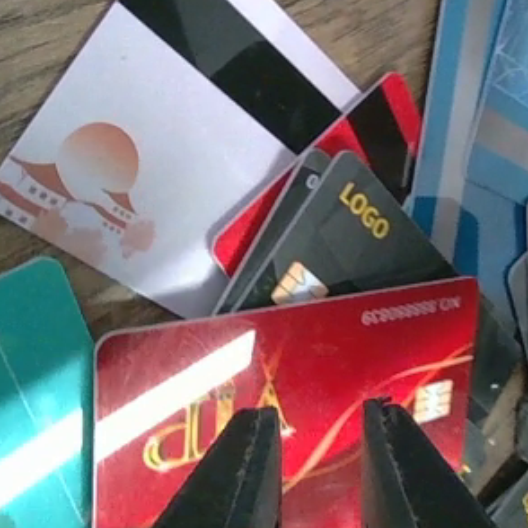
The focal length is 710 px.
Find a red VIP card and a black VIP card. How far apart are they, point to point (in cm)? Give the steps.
Red VIP card: pixel (173, 381), depth ≈ 11.5 cm
Black VIP card: pixel (304, 180), depth ≈ 13.0 cm
Difference in the image plane ≈ 3.9 cm
Depth difference = 13.0 - 11.5 = 1.5 cm
Total distance = sqrt(difference in the image plane^2 + depth difference^2) = sqrt(3.9^2 + 1.5^2) = 4.2 cm
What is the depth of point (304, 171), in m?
0.130
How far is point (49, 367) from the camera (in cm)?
10.5
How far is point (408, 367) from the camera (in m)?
0.147
